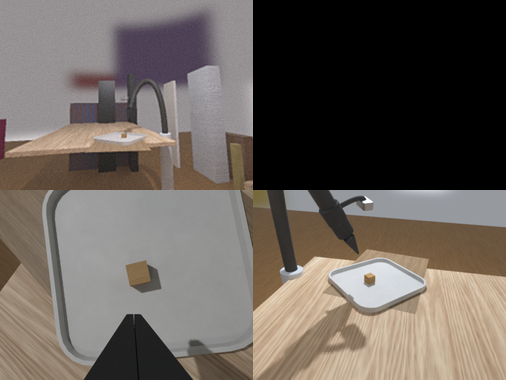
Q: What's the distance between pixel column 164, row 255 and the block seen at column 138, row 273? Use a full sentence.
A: In the real scene, pixel column 164, row 255 and the block seen at column 138, row 273 are separated by 60 mm, point to point.
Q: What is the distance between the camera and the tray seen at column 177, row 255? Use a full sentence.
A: The distance between the lens and the tray seen at column 177, row 255 is 281 mm.
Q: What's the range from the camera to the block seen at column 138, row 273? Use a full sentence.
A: From the viewpoint of this photo, the block seen at column 138, row 273 is 257 mm away.
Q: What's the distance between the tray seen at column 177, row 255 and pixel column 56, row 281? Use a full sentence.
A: The 3D distance between the tray seen at column 177, row 255 and pixel column 56, row 281 comes to 204 mm.
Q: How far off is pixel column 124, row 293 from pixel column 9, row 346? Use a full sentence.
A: The straight-line distance between pixel column 9, row 346 and pixel column 124, row 293 is 230 mm.
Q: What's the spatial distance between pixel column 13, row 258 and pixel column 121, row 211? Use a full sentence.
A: distance from pixel column 13, row 258 to pixel column 121, row 211 is roughly 1158 mm
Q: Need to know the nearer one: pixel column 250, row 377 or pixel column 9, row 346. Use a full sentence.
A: Comparing how far pixel column 250, row 377 and pixel column 9, row 346 are from the camera, the nearer is pixel column 250, row 377.
